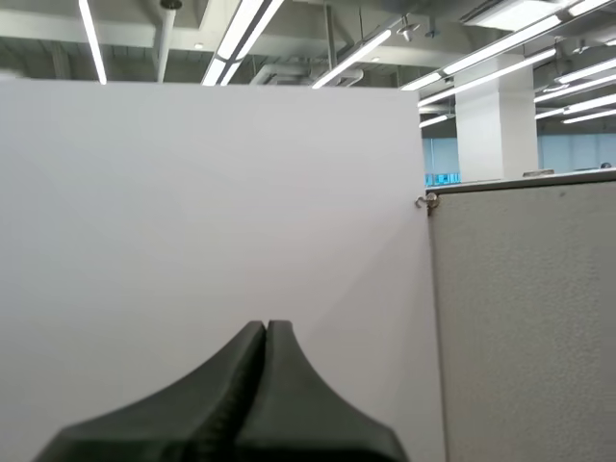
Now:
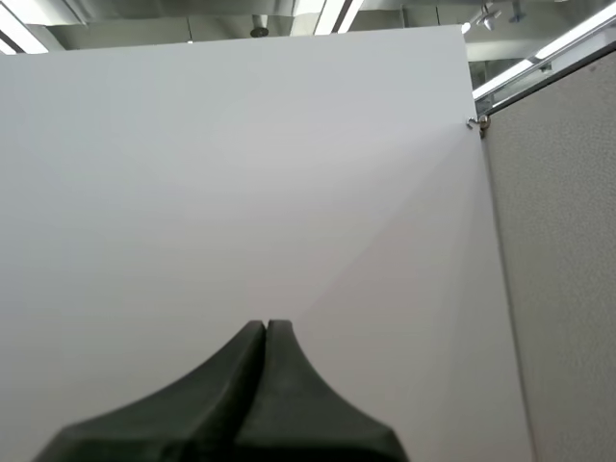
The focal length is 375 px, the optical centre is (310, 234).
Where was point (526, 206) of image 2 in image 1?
[474, 303]
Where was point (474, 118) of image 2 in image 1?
[423, 197]
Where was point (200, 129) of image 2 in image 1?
[86, 210]
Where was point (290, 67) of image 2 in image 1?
[215, 128]
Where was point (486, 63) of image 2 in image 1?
[399, 66]
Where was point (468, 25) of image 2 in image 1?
[388, 33]
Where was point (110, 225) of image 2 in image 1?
out of view
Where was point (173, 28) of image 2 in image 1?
out of view
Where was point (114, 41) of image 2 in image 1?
out of view
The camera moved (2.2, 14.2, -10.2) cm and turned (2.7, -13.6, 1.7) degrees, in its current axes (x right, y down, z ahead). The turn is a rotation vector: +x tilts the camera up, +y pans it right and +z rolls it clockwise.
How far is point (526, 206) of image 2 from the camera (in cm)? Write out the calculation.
Same point in image 1: (474, 303)
Lens distortion: small
Without the rotation = (474, 303) rotated by (-2.7, 13.6, -1.7) degrees = (600, 326)
Disparity in y = 326 - 206 = 120 px
Pixels from centre = 326 - 234 = 92 px
Depth = (focal length × move down - pixels from centre × move ahead) / disparity = (375 × 14.2 - 92 × (-10.2)) / 120 = (5325 - (-938.4)) / 120 = 6263.4 / 120 = 52.2 cm
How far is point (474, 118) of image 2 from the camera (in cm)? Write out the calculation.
Same point in image 1: (423, 197)
Lens distortion: small
Without the rotation = (423, 197) rotated by (-2.7, 13.6, -1.7) degrees = (528, 207)
Disparity in y = 207 - 118 = 89 px
Pixels from centre = 207 - 234 = -27 px
Depth = (focal length × move down - pixels from centre × move ahead) / disparity = (375 × 14.2 - (-27) × (-10.2)) / 89 = (5325 - 275.4) / 89 = 5049.6 / 89 = 56.7 cm
